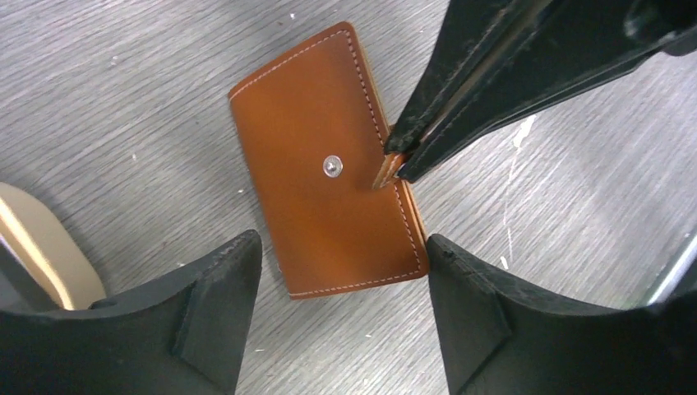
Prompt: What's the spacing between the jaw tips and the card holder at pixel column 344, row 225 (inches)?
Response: 0.3 inches.

